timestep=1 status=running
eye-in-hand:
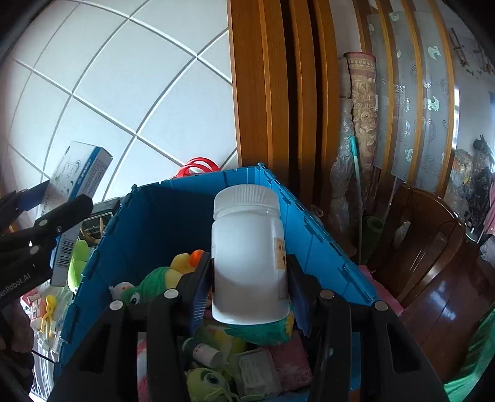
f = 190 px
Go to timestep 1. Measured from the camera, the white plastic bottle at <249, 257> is 95 millimetres away.
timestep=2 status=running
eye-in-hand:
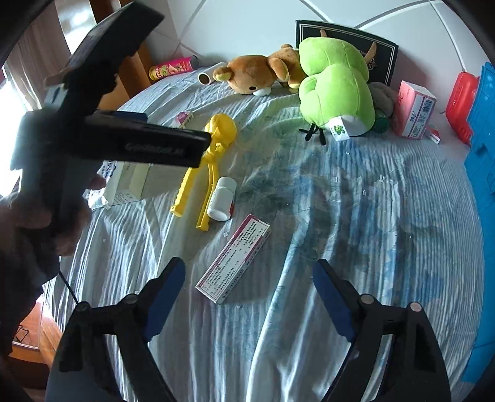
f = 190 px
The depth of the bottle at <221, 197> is 220 millimetres.
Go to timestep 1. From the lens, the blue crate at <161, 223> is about 580 millimetres away.
